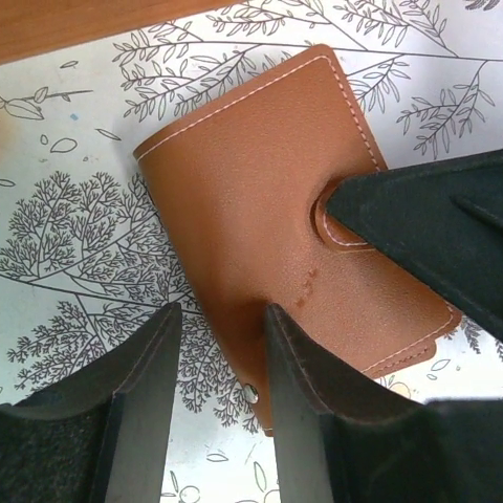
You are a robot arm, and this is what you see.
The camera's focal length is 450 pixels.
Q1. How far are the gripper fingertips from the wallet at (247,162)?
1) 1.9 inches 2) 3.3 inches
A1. 1)

